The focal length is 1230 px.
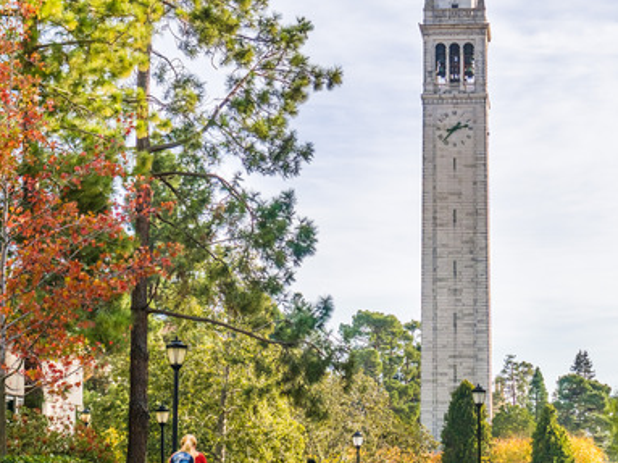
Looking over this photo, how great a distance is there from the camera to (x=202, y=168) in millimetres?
25569

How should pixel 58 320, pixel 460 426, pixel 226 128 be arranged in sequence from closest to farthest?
1. pixel 58 320
2. pixel 226 128
3. pixel 460 426

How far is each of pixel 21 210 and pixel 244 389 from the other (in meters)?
21.0

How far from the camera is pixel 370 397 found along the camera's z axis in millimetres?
59671

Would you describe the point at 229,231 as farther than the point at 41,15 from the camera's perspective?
Yes

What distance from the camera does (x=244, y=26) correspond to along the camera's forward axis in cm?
2556

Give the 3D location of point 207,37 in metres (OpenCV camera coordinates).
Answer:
(-2.01, -3.85, 24.79)

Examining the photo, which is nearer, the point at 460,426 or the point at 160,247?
the point at 160,247

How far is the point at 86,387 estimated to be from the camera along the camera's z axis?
59782 mm

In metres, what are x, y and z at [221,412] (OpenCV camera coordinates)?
(-2.93, 6.11, 42.12)

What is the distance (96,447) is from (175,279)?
4.58 m

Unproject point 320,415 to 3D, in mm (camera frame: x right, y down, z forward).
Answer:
(244, 3899, 26227)

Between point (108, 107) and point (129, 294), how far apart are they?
4241 mm

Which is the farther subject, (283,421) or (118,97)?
(283,421)

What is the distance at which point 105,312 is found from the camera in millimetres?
23890

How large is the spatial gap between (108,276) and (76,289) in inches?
36.2

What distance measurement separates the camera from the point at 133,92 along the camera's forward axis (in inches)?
917

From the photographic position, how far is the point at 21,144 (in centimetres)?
2047

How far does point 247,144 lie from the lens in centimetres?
2500

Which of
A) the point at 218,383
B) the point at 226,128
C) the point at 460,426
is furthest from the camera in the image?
the point at 460,426

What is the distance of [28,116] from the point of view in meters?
20.3

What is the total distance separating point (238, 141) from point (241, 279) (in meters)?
2.80

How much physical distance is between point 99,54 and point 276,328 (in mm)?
6778
